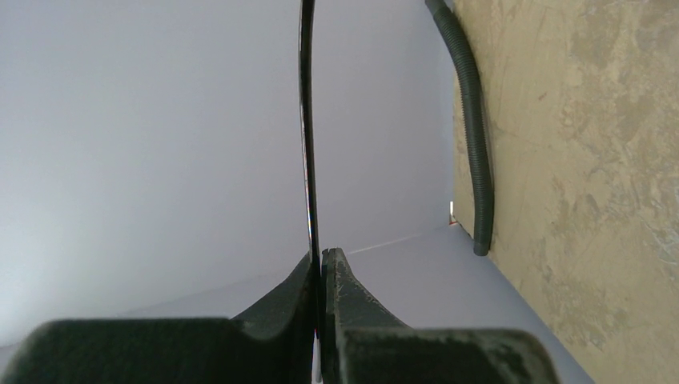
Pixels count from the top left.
Input: Please tell me whether pixel <552, 294> or pixel <160, 191> is farther from the camera.
Output: pixel <160, 191>
Input: How distant is pixel <160, 191> from pixel <21, 91>?
Output: around 8 inches
Input: Between pixel <27, 318> and pixel <133, 194>, what's closest to the camera?
Output: pixel <133, 194>
Input: How far is pixel <21, 91> from where the picture was taken?
Output: around 17 inches
Input: depth of pixel <187, 78>
Output: around 18 inches
Input: Estimate the camera's range to pixel <4, 189>.
Output: around 20 inches
